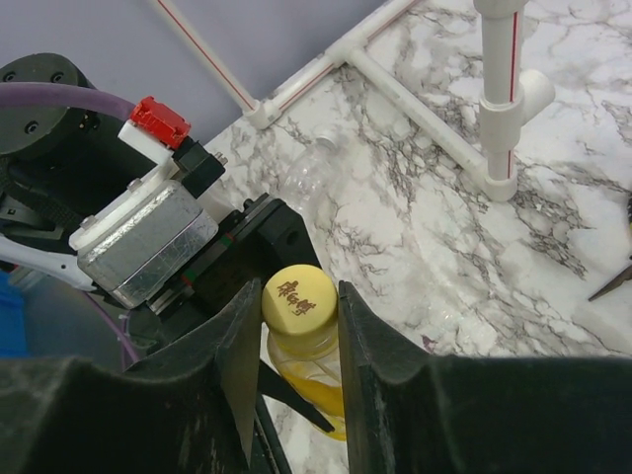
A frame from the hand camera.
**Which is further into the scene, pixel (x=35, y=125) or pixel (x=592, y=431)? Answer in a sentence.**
Pixel (x=35, y=125) is more distant.

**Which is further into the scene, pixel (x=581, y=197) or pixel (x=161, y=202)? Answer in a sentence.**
Pixel (x=581, y=197) is more distant.

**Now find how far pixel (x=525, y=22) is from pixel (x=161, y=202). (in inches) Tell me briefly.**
Close to 24 inches.

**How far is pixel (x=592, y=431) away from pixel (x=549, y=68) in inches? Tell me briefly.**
Around 23 inches.

